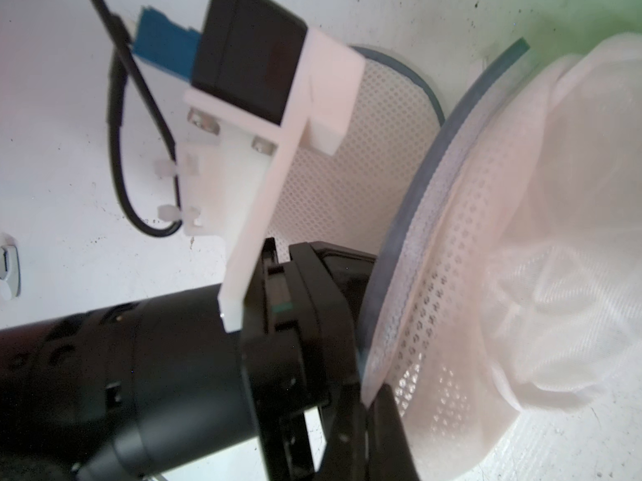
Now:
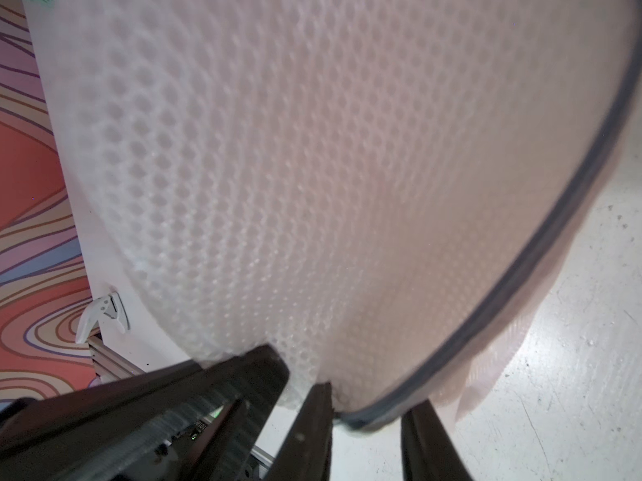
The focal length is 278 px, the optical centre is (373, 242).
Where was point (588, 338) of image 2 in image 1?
[556, 426]
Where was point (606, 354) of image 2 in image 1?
[568, 443]
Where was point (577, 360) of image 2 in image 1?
[542, 444]
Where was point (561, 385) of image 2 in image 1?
[523, 465]
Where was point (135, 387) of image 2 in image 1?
moved
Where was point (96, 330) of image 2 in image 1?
out of view
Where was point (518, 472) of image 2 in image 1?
out of view
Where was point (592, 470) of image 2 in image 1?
out of view
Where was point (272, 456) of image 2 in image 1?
out of view
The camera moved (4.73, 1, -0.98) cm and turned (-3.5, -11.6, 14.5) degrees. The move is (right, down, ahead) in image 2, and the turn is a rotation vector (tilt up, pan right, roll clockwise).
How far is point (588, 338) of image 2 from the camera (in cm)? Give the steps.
Match in image 1: (556, 426)
Lens distortion: small, but non-square pixels can throw off triangulation
Estimated depth ≈ 16.5 cm
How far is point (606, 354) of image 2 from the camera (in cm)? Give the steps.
Match in image 1: (568, 443)
Lens distortion: small, but non-square pixels can throw off triangulation
Estimated depth ≈ 16.3 cm
